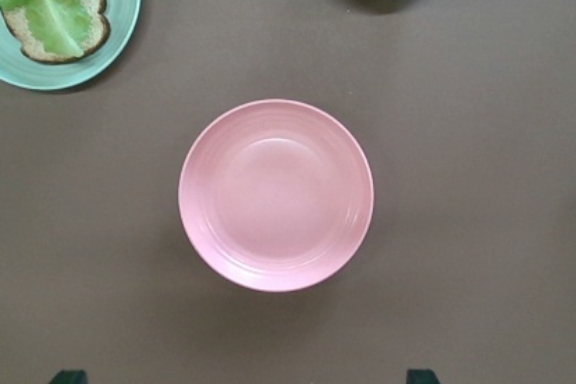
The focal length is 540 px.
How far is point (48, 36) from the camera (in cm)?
51.7
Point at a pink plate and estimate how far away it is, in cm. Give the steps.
Location: (276, 187)
Edges: (178, 196), (372, 196)
Size in the image = 372 - 178 = 194 px
Physical size: about 19.6 cm
Distance from the camera = focal length * physical size / size in the image = 540 * 19.6 / 194 = 54.6 cm
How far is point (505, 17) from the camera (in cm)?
54.4
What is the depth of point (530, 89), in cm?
55.2
